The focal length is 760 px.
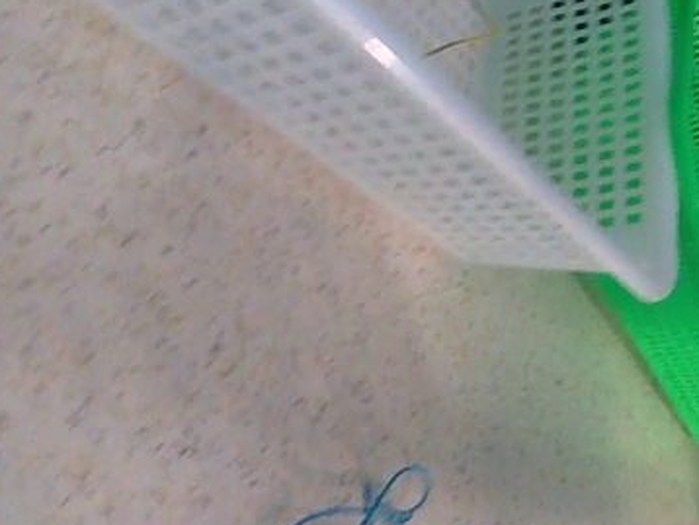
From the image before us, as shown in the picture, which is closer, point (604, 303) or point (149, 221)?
point (149, 221)

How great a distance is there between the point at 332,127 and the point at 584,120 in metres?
0.179

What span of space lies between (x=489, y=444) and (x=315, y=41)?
9.36 inches

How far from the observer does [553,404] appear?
1.472 ft

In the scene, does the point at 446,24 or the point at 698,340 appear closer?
the point at 446,24

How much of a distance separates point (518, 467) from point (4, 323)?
0.277m

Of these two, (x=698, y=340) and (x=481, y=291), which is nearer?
(x=481, y=291)

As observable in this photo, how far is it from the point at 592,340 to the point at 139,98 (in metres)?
0.345

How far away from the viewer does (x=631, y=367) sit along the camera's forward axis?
54.4cm

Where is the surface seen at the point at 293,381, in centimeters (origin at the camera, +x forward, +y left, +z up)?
(30.5, 2.1, -4.8)

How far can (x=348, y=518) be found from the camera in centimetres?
30.9

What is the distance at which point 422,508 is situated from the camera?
34.3cm

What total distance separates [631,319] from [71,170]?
14.55 inches

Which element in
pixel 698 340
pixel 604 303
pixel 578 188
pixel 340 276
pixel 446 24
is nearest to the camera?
pixel 340 276

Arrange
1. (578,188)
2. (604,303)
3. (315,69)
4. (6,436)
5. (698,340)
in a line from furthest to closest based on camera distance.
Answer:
(604,303) → (698,340) → (578,188) → (315,69) → (6,436)

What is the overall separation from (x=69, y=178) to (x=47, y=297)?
41mm

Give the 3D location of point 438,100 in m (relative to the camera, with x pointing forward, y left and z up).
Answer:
(0.230, -0.027, 0.048)

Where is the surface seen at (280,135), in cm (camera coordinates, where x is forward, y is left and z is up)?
(33.2, 2.8, 5.3)

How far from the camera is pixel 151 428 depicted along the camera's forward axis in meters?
0.257

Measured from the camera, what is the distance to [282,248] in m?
0.318

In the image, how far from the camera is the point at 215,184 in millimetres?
301

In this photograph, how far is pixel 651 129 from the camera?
1.270ft

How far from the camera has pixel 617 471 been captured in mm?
493
